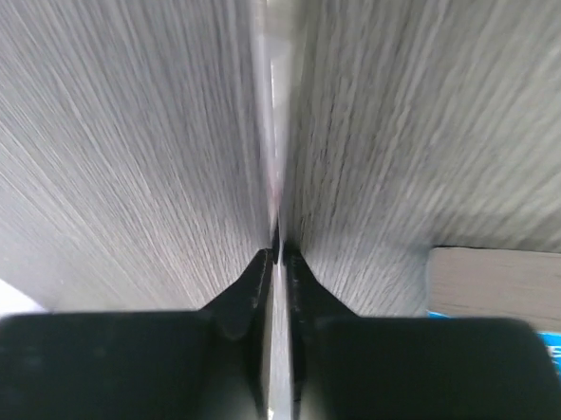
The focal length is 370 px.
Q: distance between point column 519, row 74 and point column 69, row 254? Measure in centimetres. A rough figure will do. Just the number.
27
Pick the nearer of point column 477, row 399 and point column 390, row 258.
point column 477, row 399
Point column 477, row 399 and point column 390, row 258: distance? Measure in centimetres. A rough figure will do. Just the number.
10
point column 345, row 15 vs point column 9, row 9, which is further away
point column 9, row 9
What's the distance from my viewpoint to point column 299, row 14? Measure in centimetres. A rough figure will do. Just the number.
7
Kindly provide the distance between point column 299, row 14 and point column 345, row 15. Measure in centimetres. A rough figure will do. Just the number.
1
